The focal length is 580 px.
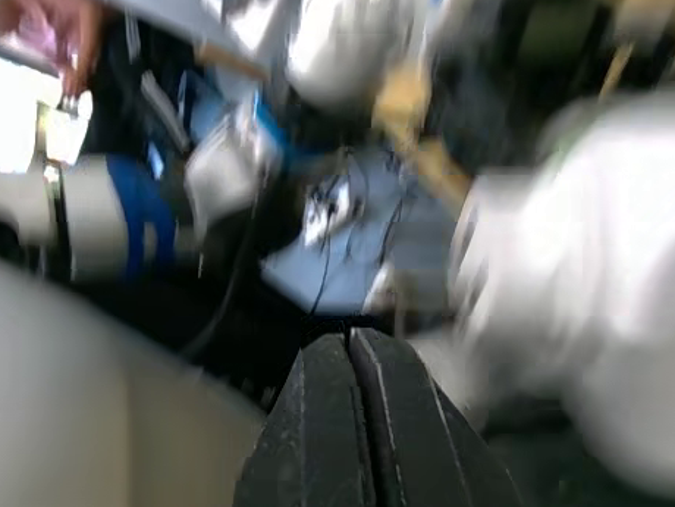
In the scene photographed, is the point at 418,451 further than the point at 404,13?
No

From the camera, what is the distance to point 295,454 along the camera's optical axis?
6.5cm

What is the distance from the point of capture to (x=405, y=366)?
8.0 cm

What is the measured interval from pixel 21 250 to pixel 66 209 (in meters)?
0.036

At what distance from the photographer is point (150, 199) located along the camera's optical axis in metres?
0.352

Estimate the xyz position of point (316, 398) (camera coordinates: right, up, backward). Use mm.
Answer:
(-3, -19, -73)

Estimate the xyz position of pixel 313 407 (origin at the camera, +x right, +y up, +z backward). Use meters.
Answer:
(-0.003, -0.019, -0.071)

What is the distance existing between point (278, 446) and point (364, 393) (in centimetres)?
1.4

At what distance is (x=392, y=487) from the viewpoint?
62 millimetres

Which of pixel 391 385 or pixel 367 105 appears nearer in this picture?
pixel 391 385

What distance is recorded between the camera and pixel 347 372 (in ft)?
0.257

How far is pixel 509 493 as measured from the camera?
0.213 feet

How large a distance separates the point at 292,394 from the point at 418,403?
1.6 centimetres

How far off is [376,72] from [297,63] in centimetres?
4.1

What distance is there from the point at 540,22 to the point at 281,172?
6.92 inches

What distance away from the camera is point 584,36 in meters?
0.189

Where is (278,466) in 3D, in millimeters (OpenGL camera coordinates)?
(-7, -25, -65)

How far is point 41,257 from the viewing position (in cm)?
33.2

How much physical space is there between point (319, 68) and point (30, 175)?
18.4 cm

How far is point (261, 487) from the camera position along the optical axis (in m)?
0.064

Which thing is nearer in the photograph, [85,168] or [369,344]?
[369,344]
